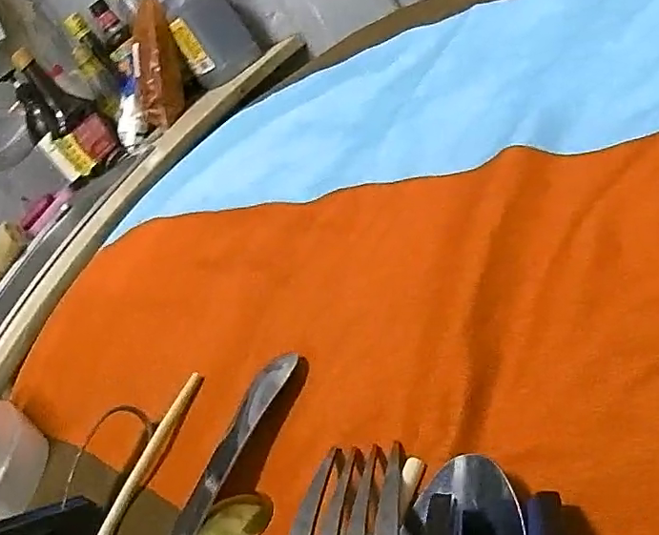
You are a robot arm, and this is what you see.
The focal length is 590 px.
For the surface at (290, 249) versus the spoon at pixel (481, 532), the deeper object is the surface at (290, 249).
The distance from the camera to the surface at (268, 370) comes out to 7.7 in.
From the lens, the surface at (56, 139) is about 35.2 in away.
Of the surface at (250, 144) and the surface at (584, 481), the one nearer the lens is the surface at (584, 481).
